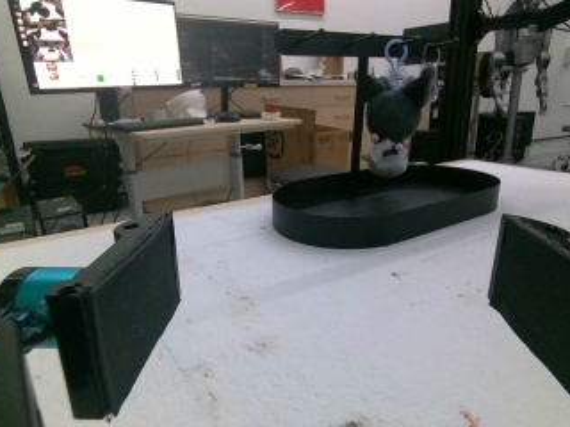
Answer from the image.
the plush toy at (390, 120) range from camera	0.47 m.
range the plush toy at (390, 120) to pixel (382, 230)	0.17 m.
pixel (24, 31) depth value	1.19 m.
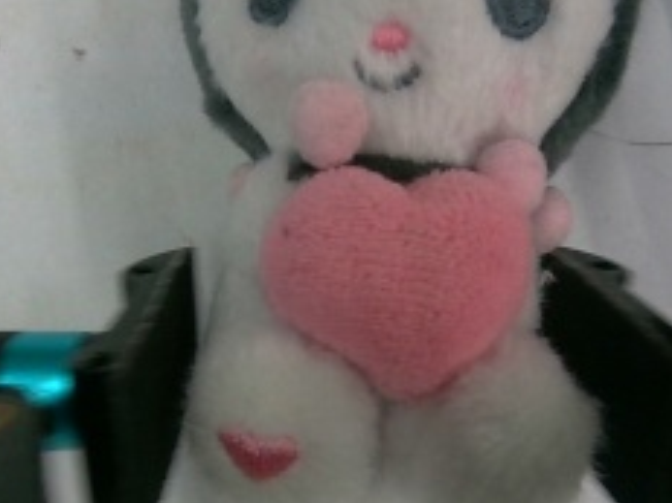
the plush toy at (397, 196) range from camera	0.06 m.
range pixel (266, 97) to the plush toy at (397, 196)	0.02 m.
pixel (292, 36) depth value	0.07 m.
